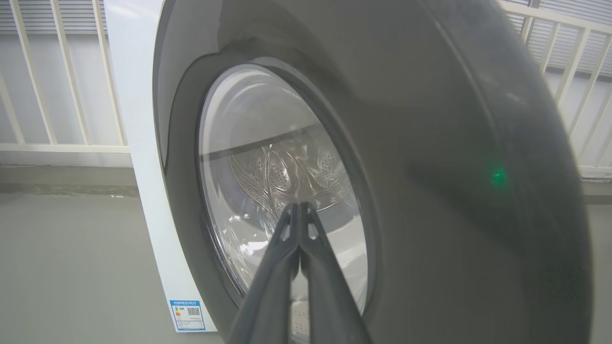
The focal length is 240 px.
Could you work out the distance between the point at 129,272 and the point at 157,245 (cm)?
about 43.5 centimetres
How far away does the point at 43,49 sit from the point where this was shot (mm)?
about 866 millimetres
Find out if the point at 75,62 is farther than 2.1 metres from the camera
no
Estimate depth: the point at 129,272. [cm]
about 73.6 centimetres
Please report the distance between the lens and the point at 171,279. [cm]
about 49.0 centimetres
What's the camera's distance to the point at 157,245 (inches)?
about 17.8 inches
